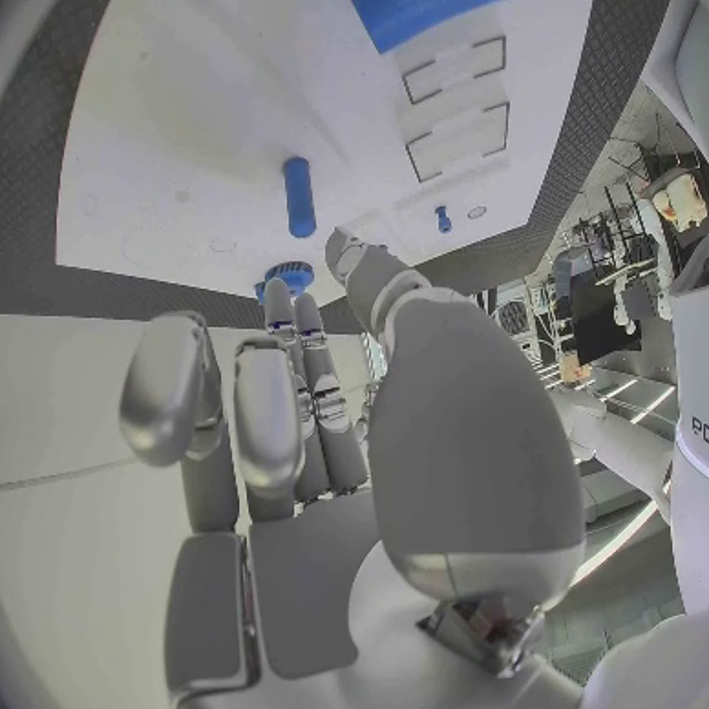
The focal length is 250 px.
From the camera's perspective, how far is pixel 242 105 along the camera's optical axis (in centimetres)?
9.8

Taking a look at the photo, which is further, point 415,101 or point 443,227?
point 443,227

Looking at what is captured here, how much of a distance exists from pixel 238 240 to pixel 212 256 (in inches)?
1.45

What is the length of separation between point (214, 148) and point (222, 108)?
25 millimetres

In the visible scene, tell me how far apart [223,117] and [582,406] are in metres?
0.610

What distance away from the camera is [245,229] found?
19.9 cm

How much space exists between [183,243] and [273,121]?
133 millimetres

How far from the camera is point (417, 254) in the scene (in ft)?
1.037

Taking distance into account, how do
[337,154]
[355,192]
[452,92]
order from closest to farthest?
[452,92]
[337,154]
[355,192]

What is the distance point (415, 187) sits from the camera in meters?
0.188

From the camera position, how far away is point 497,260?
0.410 m

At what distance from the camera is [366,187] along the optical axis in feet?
0.597

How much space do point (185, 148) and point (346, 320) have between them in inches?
20.79

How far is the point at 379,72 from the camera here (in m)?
0.096

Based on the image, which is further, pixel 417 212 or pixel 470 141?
pixel 417 212

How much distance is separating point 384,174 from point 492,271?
405 millimetres

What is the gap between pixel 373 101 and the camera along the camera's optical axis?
113 mm

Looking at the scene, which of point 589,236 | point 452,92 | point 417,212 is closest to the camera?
point 452,92

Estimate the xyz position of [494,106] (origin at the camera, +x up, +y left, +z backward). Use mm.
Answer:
(115, -78, -98)

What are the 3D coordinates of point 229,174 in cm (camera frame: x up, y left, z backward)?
(9.6, 8.6, -13.8)

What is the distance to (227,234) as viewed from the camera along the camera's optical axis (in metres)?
0.197

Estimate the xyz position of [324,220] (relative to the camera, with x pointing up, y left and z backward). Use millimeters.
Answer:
(99, 29, -214)

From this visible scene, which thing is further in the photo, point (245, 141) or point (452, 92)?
point (245, 141)
